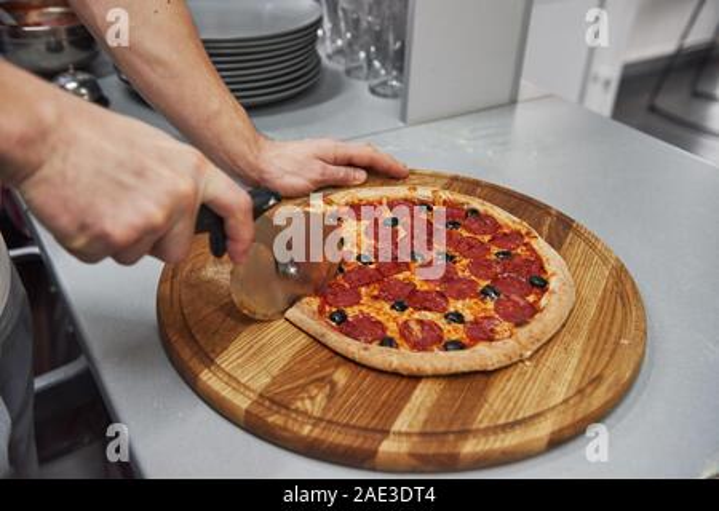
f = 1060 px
### the pizza crust or the pepperoni slice located at [523, 267] nearer to camera
the pizza crust

### Taking 0.73 meters as the threshold, is the pizza located at [436, 283] beyond it from the camera? (yes/no)
yes

### Camera-to-pixel [563, 388] range, in metres?
0.920 meters

### Judging by depth only, is pixel [120, 339] nearer to the viewer than pixel [143, 197]? (yes/no)
no

### How far is it from the pepperoni slice located at [523, 267] over to the pizza crust located at [467, 356], in metres?
0.175 meters

### In three-dimensional space, how far apart are the pizza located at [436, 283] and pixel [143, 197], in metres?
0.348 meters

### Pixel [563, 388] and pixel [120, 339]: distance, in metres?
0.407 meters

